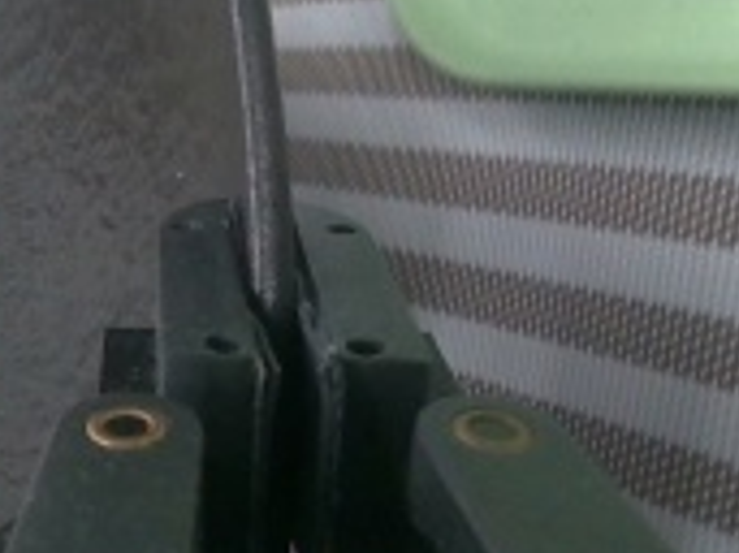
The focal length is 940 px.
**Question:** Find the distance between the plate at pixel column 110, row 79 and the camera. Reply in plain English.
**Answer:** It's roughly 169 mm from the lens.

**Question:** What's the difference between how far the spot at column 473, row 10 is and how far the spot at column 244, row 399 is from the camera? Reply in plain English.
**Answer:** The spot at column 473, row 10 sits 115 mm further back.

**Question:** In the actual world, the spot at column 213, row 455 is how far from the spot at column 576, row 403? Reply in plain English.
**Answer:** My estimate is 117 mm.

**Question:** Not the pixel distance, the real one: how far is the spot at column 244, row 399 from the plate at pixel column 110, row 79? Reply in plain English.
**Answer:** About 107 mm apart.

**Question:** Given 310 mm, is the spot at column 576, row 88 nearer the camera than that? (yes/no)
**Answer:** yes

